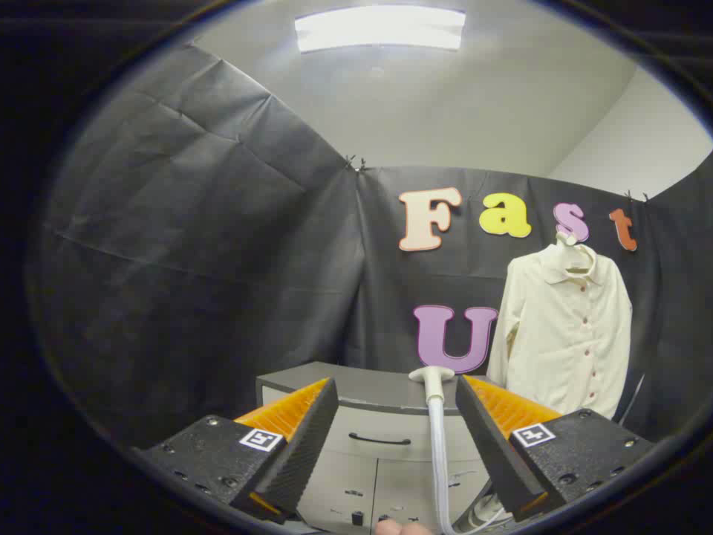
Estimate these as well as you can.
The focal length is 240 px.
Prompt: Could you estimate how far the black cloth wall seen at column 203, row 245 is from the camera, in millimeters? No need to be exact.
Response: approximately 487 millimetres

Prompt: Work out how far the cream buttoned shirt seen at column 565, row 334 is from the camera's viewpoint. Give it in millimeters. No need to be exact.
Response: approximately 400 millimetres

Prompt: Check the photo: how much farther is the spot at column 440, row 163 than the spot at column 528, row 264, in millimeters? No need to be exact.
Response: approximately 1604 millimetres

